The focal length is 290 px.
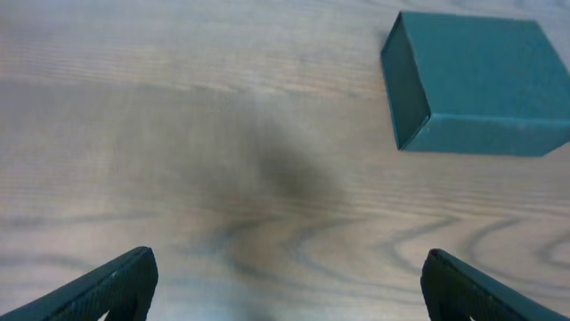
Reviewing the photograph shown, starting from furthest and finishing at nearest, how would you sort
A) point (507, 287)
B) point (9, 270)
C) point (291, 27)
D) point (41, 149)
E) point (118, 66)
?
1. point (291, 27)
2. point (118, 66)
3. point (41, 149)
4. point (9, 270)
5. point (507, 287)

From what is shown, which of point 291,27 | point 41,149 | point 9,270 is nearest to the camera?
point 9,270

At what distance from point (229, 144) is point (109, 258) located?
0.181 metres

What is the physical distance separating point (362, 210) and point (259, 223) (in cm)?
12.3

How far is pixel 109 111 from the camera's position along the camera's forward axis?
14.97 inches

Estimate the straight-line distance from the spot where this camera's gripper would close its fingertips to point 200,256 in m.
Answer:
0.243

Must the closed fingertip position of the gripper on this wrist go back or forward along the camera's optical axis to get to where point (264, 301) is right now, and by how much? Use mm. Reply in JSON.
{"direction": "forward", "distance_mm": 200}

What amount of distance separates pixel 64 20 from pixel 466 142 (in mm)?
616

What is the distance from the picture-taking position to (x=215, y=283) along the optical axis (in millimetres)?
299

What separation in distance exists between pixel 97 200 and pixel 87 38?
26.8 cm

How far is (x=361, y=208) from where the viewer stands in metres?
0.349

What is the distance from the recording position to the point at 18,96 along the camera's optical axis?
379 mm

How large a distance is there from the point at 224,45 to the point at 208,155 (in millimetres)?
193

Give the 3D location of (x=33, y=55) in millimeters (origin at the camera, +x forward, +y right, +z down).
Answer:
(411, -365, -151)

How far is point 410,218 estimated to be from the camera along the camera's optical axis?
0.348 m

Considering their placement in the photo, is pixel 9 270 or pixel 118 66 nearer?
pixel 9 270

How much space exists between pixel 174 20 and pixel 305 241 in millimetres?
405

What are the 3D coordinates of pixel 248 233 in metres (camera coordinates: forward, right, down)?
(0.325, -0.043, 0.081)

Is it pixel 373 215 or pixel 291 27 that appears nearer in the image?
pixel 373 215

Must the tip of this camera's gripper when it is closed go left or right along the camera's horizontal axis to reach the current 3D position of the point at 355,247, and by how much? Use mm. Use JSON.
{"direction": "right", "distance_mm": 79}

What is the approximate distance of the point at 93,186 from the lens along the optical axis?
333 mm

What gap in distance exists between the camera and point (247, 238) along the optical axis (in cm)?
32.2

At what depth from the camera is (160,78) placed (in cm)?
41.1

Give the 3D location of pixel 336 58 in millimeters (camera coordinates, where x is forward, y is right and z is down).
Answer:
(458, 77, -162)

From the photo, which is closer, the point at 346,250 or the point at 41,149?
the point at 346,250

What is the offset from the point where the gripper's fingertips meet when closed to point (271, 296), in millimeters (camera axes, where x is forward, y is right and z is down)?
(203, -16, 106)

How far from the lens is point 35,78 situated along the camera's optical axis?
39.4 cm
